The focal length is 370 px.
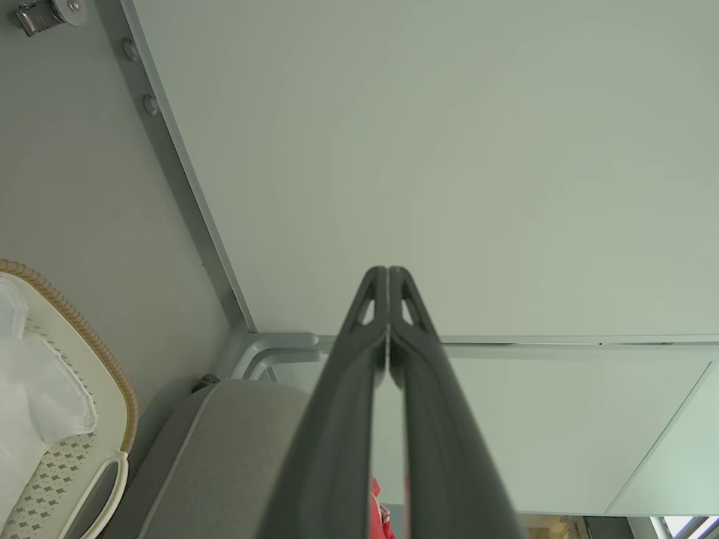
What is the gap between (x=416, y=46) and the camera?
20.56 inches

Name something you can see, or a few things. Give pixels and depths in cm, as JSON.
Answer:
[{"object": "basket", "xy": [114, 388], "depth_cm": 44.8}]

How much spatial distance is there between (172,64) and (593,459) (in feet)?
4.65

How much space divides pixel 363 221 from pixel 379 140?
16.2cm

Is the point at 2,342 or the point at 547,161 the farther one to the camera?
the point at 547,161

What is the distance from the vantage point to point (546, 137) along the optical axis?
0.57 metres

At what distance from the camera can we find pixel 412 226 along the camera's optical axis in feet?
2.31

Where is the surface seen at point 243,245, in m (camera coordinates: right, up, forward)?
(-0.243, 0.051, 0.781)

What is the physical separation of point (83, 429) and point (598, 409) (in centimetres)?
107.5

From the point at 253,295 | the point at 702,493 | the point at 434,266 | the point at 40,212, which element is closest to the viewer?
the point at 40,212

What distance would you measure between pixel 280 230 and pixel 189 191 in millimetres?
231

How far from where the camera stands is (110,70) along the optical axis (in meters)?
0.59

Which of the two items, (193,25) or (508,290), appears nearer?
(193,25)

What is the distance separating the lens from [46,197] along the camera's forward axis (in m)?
0.49

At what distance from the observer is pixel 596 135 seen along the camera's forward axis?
55.0 centimetres

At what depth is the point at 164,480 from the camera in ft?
2.00

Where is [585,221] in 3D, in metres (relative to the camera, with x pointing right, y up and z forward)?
(0.412, 0.087, 0.640)

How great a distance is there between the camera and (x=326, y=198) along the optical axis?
0.69 meters
